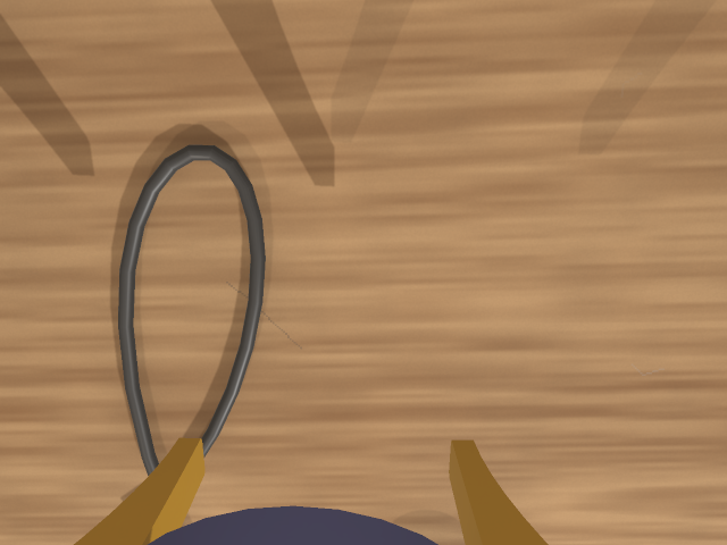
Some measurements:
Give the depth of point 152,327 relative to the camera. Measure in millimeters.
I'd estimate 189 mm.
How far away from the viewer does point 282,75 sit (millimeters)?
It's 162 mm away.
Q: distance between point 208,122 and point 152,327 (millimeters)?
I get 81 mm.
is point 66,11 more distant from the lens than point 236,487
No.
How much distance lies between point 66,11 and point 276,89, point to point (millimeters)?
Roughly 71 mm in a straight line.
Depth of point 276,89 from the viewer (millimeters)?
Close to 163 mm.
